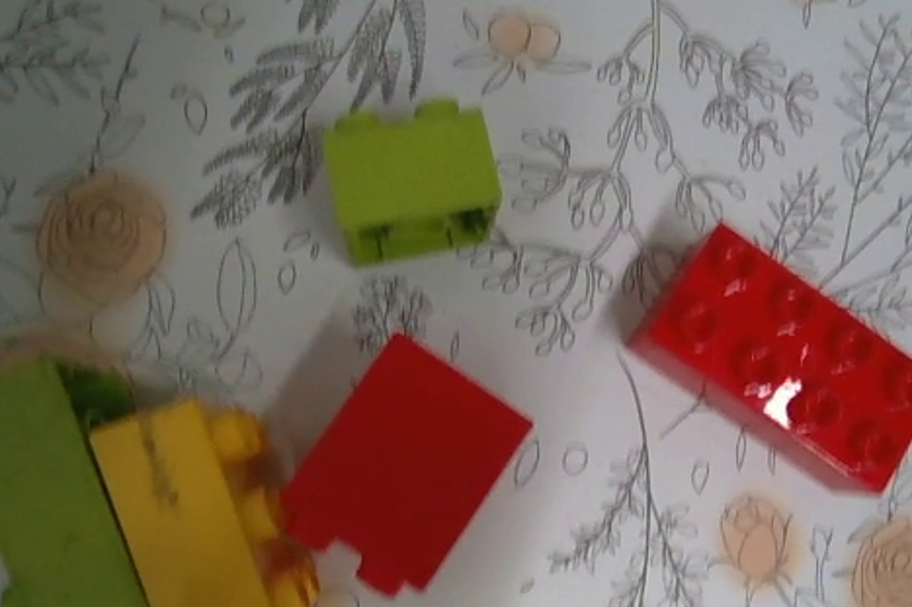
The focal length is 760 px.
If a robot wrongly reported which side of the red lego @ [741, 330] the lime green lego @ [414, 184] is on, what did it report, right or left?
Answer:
right
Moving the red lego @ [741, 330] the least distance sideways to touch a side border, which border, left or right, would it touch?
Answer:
right
